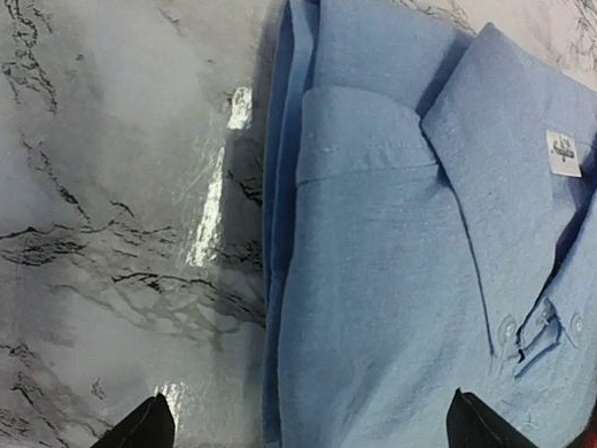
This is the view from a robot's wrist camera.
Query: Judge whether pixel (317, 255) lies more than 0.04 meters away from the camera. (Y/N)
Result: Y
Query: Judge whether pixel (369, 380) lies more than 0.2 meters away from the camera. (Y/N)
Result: N
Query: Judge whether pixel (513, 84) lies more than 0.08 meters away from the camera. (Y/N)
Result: Y
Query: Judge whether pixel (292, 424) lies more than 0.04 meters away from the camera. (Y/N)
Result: Y
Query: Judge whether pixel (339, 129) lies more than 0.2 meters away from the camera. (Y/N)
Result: N
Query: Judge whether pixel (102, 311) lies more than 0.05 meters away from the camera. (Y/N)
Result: Y
